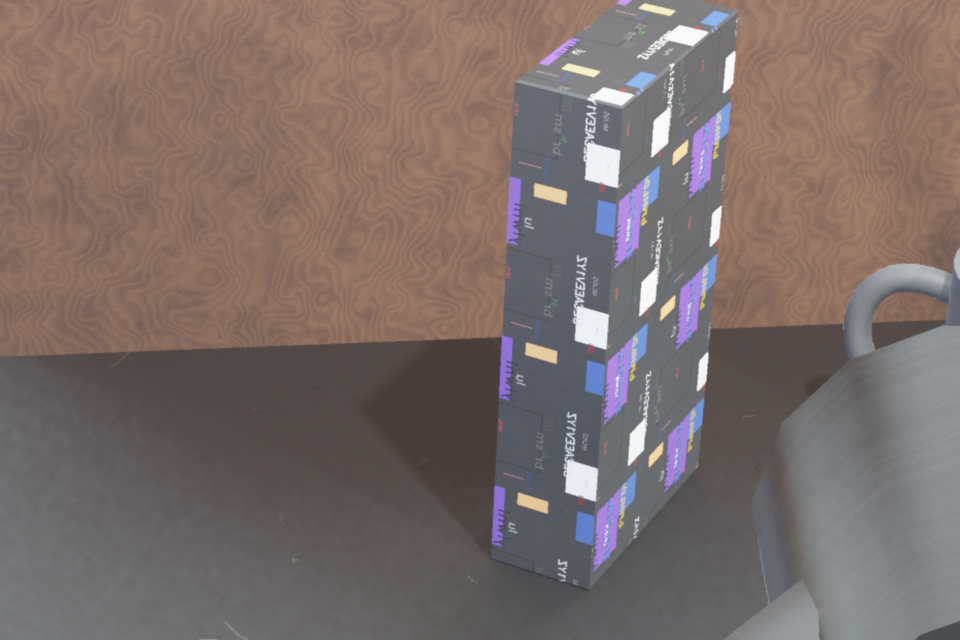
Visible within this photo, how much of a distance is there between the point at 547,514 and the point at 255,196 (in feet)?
0.88

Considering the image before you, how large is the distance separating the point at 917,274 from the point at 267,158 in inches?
11.18

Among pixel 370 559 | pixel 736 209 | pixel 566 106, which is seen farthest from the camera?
pixel 736 209

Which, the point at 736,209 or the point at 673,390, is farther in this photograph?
the point at 736,209

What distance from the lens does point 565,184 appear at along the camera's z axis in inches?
34.63

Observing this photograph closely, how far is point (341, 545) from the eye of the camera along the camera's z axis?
0.96 metres

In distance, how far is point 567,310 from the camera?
89.9cm

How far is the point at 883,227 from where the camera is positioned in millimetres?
1204

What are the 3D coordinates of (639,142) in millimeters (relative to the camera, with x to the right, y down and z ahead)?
(49, -54, 878)

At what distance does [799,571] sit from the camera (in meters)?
0.60

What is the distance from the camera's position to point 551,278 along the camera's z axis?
897 mm

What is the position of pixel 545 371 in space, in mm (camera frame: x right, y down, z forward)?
(21, 16, 913)

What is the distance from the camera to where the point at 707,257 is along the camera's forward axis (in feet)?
3.16

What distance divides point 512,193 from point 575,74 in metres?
0.04

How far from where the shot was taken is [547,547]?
3.095ft

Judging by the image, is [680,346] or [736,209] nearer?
[680,346]

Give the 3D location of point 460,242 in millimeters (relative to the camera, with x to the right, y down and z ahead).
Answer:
(-8, -32, 1177)

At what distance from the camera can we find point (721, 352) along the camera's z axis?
108.7 cm

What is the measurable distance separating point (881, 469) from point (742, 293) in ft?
2.04

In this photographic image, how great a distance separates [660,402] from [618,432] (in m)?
0.04

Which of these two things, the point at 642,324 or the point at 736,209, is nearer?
the point at 642,324

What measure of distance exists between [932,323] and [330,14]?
26.4cm

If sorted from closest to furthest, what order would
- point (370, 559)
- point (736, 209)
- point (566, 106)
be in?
point (566, 106) → point (370, 559) → point (736, 209)
